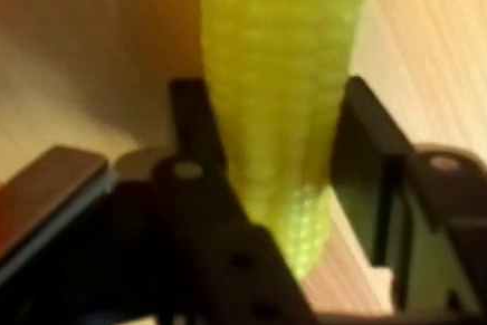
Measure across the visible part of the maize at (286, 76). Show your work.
Physical size ≈ 2.6 cm
Opposite edges: (202, 63), (345, 86)
Apparent size = √((345 - 202)² + (86 - 63)²) = 145 px
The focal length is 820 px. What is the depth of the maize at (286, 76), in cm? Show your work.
Distance from the camera = focal length · physical size / apparent size = 820 · 2.6 / 145 = 14.7 cm
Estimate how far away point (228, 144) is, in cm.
15.6
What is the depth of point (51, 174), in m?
0.120
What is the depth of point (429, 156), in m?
0.131
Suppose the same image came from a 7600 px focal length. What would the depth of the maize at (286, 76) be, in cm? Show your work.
Distance from the camera = focal length · physical size / apparent size = 7600 · 2.6 / 145 = 136.3 cm
